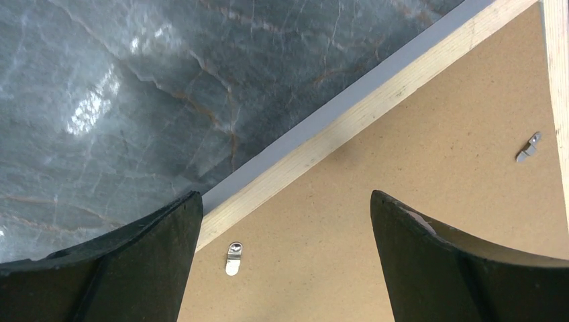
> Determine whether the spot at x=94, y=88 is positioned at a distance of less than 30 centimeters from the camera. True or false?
True
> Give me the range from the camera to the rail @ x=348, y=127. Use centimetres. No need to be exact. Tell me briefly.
Estimated at 16 centimeters.
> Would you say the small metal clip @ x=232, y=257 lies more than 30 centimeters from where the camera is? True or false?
False
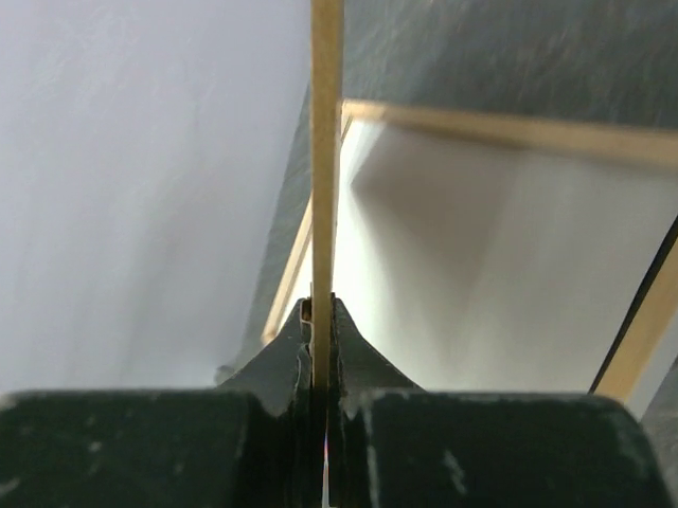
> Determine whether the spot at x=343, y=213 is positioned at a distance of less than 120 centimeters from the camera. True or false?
True
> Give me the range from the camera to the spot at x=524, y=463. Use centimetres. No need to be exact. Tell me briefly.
Estimated at 3 centimeters.
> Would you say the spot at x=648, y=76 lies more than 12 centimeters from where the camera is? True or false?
True
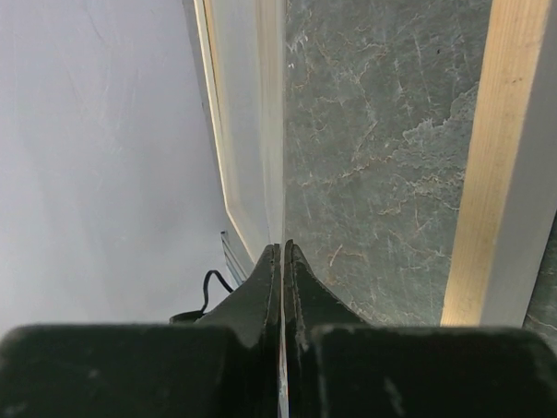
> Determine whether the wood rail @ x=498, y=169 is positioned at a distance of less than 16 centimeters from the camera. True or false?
True
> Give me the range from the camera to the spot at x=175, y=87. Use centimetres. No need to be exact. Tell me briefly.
Estimated at 74 centimeters.
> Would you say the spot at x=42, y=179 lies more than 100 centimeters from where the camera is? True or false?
False
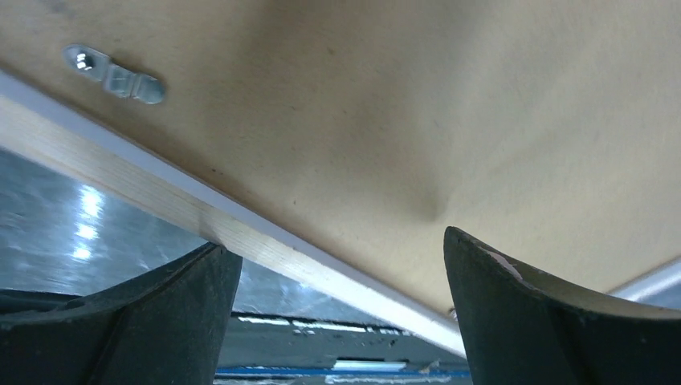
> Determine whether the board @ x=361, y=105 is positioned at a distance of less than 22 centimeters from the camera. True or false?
True
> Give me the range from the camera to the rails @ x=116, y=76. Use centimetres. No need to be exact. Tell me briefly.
Estimated at 10 centimeters.
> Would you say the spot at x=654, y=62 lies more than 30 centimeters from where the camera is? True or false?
False
